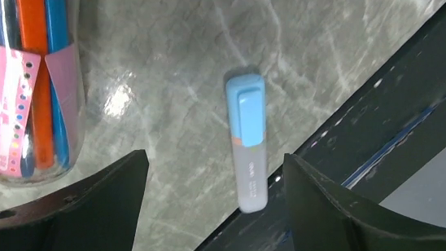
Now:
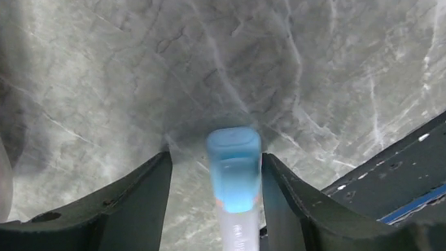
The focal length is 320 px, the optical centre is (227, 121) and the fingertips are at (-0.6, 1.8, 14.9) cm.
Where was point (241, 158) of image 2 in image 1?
[253, 92]
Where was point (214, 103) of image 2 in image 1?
[222, 59]
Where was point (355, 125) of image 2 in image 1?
[325, 74]
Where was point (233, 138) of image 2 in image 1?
[245, 78]
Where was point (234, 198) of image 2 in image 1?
[249, 131]
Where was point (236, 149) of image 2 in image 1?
[249, 86]
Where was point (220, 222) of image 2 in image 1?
[237, 162]
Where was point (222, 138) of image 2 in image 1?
[238, 80]
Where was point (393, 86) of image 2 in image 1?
[346, 40]
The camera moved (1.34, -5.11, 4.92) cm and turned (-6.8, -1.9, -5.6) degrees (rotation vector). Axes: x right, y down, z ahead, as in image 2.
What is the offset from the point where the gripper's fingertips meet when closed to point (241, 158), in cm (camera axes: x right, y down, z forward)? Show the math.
Match in image 1: (253, 92)
Lens distortion: small
Without the rotation = (253, 92) rotated by (6.8, 1.9, 5.6) degrees = (269, 56)
Disparity in y = 56 - 158 = -102 px
Pixels from centre = 56 - 121 = -65 px
Depth = (focal length * move down - pixels from centre * move ahead) / disparity = (320 * (-5.11) - (-65) * 4.92) / (-102) = (-1635.2 - (-319.8)) / (-102) = -1315.4 / (-102) = 12.9 cm
Right of the camera = (x - centre x) * depth / focal length = (241 - 227) * 12.9 / 320 = 0.6 cm
Down from the camera = (y - centre y) * depth / focal length = (158 - 121) * 12.9 / 320 = 1.5 cm
Offset = (right, down, depth) - fingertips = (0.6, 1.5, 12.9) - (-0.6, 1.8, 14.9) = (1.2, -0.3, -2.0) cm
If I closed now, would that point be between the fingertips? maybe
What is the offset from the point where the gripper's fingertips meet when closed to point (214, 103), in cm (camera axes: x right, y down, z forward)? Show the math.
Match in image 1: (222, 59)
Lens distortion: small
Without the rotation = (222, 59) rotated by (6.8, 1.9, 5.6) degrees = (241, 19)
Disparity in y = 19 - 103 = -84 px
Pixels from centre = 19 - 121 = -102 px
Depth = (focal length * move down - pixels from centre * move ahead) / disparity = (320 * (-5.11) - (-102) * 4.92) / (-84) = (-1635.2 - (-501.84)) / (-84) = -1133.36 / (-84) = 13.5 cm
Right of the camera = (x - centre x) * depth / focal length = (214 - 227) * 13.5 / 320 = -0.5 cm
Down from the camera = (y - centre y) * depth / focal length = (103 - 121) * 13.5 / 320 = -0.8 cm
Offset = (right, down, depth) - fingertips = (-0.5, -0.8, 13.5) - (-0.6, 1.8, 14.9) = (0.1, -2.6, -1.4) cm
If I closed now, would that point be between the fingertips? no
